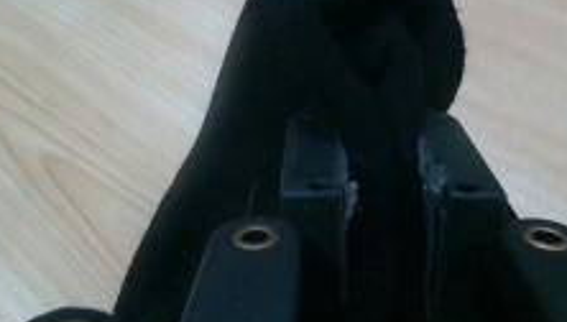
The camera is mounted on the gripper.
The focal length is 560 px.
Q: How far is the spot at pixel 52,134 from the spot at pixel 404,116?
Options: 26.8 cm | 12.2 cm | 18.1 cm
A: 18.1 cm
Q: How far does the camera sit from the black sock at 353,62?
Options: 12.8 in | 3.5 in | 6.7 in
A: 3.5 in
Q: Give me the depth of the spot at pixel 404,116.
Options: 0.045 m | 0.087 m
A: 0.087 m
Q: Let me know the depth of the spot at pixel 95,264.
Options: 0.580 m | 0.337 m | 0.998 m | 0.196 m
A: 0.196 m
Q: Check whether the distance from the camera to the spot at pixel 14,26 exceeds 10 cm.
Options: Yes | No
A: Yes
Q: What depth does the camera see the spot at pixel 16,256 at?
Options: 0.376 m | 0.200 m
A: 0.200 m
